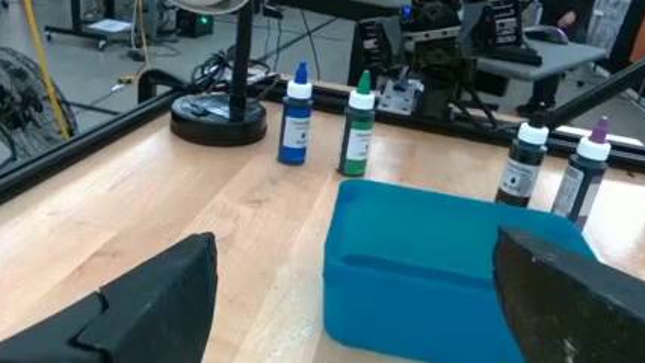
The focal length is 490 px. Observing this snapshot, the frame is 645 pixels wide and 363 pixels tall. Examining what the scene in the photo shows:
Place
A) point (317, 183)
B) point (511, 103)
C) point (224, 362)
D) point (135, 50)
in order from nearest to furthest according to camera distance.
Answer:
1. point (224, 362)
2. point (317, 183)
3. point (511, 103)
4. point (135, 50)

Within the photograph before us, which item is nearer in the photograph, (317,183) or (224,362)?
(224,362)

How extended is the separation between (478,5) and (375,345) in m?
0.377

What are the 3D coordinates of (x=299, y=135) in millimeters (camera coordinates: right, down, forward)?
(-27, -53, 557)

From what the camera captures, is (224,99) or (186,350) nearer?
(186,350)

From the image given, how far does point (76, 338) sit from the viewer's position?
6.2 centimetres

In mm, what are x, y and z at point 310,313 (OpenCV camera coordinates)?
(-9, 95, 357)

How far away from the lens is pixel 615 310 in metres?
0.072

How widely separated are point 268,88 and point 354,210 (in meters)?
0.403

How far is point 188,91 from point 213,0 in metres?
0.242

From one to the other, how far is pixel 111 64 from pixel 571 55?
9.676 feet

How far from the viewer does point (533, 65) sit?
917 mm

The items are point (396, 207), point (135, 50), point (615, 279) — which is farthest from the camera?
point (135, 50)

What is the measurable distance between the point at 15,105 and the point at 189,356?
6.656 feet

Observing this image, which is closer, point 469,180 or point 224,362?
point 224,362

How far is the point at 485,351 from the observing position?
32.0 cm

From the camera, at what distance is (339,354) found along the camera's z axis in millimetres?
326

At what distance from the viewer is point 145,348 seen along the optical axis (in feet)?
0.232

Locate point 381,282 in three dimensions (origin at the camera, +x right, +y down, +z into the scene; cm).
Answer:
(3.7, 6.3, 31.4)

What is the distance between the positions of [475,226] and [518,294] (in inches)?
11.93

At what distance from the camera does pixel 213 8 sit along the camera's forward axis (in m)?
0.488

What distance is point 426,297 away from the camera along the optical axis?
31.3 centimetres

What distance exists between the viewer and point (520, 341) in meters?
0.099
